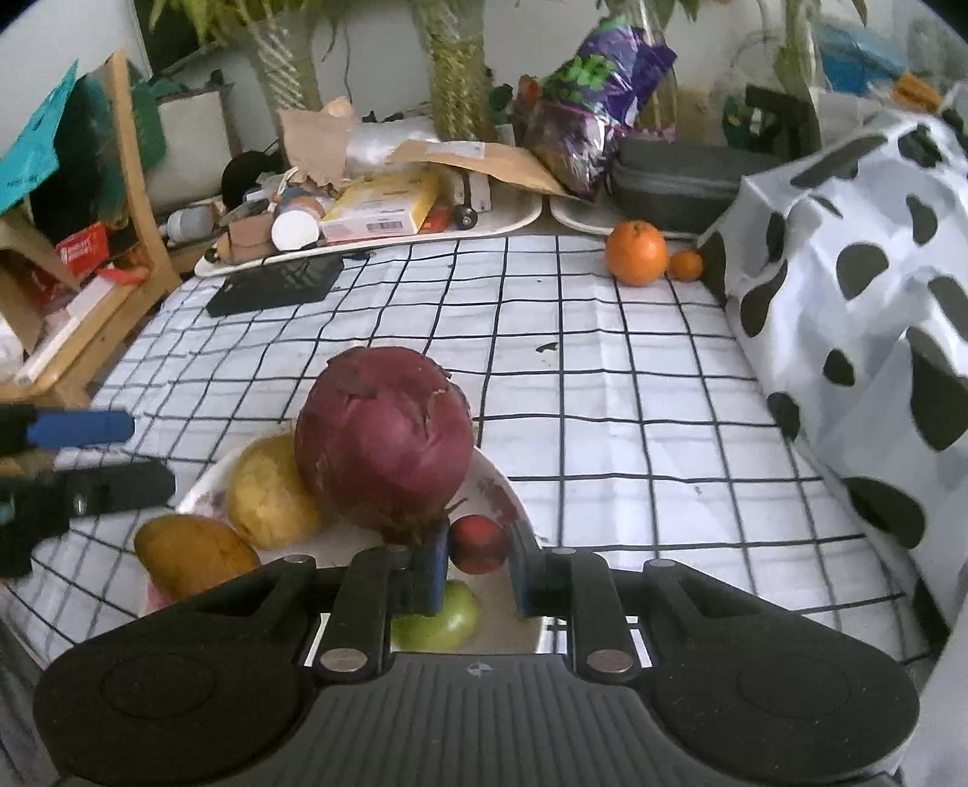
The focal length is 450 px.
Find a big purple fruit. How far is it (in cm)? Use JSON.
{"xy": [383, 441], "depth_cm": 15.2}
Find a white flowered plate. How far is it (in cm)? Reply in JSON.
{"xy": [505, 488], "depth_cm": 19.6}
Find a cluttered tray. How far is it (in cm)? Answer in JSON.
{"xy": [375, 211], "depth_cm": 42.4}
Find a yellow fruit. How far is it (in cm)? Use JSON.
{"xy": [270, 493], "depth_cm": 18.5}
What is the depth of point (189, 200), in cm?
80.0
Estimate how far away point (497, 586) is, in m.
0.18
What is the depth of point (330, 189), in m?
0.45
